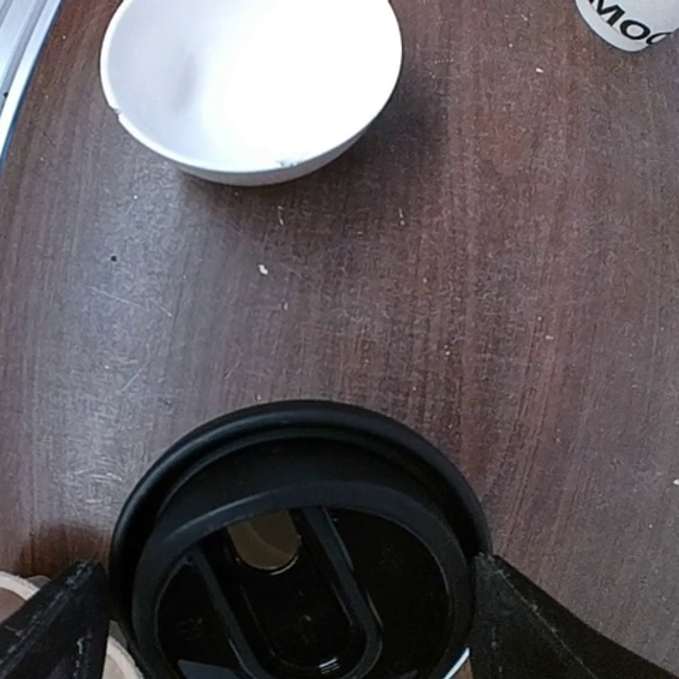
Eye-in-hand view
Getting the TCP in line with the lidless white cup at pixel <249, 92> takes 1.7 centimetres to the left and 11.0 centimetres up.
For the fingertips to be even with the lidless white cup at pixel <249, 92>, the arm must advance 17.7 centimetres.
